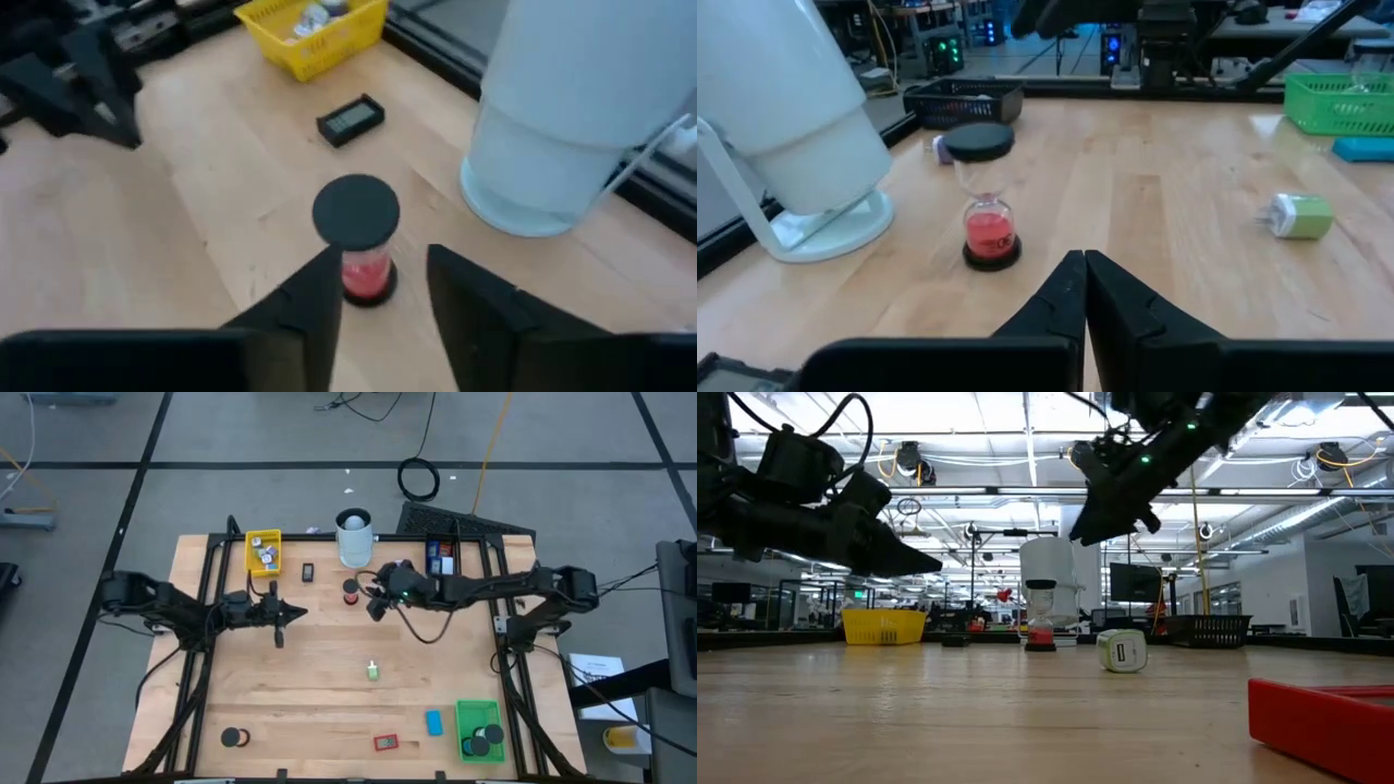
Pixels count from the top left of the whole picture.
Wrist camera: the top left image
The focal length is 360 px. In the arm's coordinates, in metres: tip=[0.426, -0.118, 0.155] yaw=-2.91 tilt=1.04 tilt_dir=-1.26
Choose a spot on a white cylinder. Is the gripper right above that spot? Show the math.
White cylinder: pixel (593, 103)
Spot straight below the gripper: (395, 376)
Error right in the image ≈ 0.110 m
Error up in the image ≈ 0.094 m
Image right, in the arm's axes = (cos(yaw), sin(yaw)) = (cos(-2.91), sin(-2.91)) = (-0.973, -0.230)
Image up, in the arm's axes = (-sin(yaw), cos(yaw)) = (0.230, -0.973)
Move = error right · image right + error up · image up = 0.110 · (-0.973, -0.230) + 0.094 · (0.230, -0.973) = (-0.085, -0.117) m
Target = tip + move = (0.426, -0.118) + (-0.085, -0.117) = (0.341, -0.235) m
Length of the move = √((-0.085)² + (-0.117)²) = 0.145 m
Lined up (within 0.02 m)? 0.145 ≥ 0.02, so no
